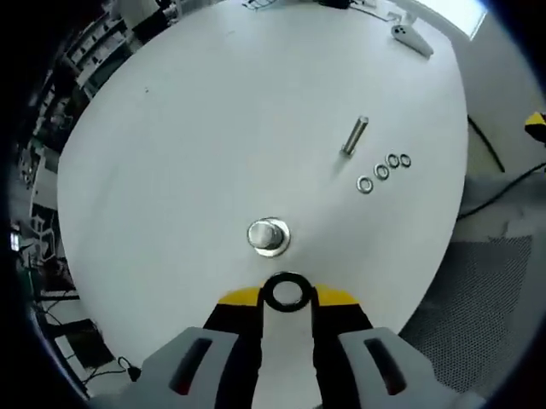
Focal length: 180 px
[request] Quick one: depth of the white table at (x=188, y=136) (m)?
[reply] 0.208
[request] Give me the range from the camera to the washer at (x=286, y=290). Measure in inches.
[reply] 6.7
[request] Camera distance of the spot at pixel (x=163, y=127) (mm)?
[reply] 215
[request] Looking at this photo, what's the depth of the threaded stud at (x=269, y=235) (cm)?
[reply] 11.5
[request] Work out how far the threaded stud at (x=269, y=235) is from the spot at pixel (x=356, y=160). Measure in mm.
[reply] 141
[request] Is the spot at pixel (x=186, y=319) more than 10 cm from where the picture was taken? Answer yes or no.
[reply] Yes.
